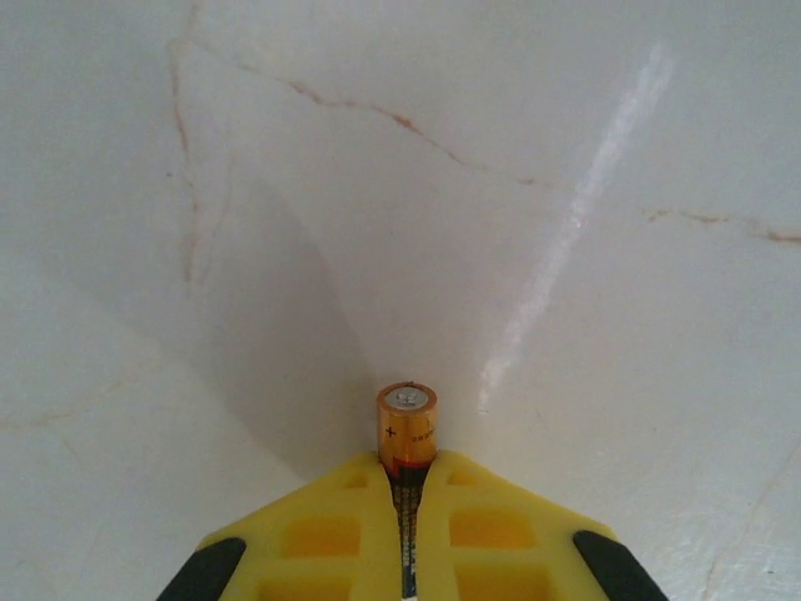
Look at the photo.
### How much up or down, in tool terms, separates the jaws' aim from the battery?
0.8 inches up

